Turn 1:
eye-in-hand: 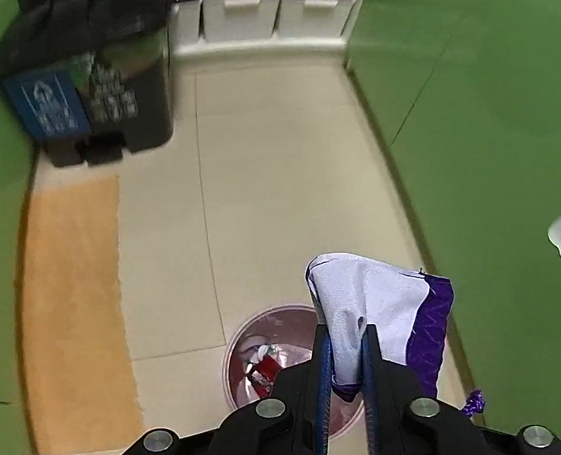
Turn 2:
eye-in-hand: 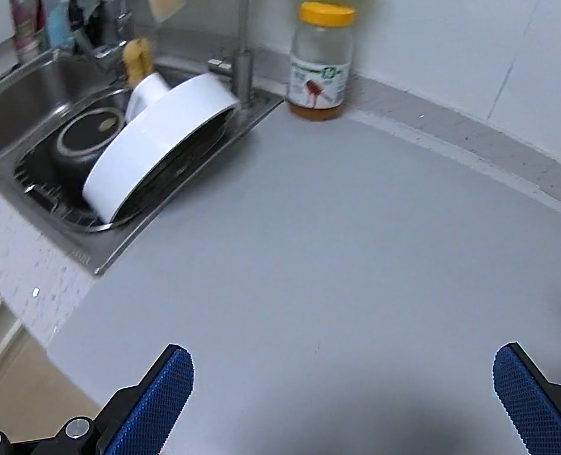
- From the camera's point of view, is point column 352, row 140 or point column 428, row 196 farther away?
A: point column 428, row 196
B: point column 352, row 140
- B
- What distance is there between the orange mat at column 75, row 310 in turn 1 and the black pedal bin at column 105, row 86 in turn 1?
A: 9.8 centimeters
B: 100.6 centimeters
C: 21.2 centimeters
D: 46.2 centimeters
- D
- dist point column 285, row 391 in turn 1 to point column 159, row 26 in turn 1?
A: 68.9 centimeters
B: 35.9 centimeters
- A
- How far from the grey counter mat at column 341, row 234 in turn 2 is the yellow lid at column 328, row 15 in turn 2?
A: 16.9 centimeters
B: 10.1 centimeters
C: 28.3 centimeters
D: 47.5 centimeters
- C
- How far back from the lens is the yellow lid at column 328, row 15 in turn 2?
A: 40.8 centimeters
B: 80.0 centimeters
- A
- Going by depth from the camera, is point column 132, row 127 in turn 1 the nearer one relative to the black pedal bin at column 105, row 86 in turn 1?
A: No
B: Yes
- A
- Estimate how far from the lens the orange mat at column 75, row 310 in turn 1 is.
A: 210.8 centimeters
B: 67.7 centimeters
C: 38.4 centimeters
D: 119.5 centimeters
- B
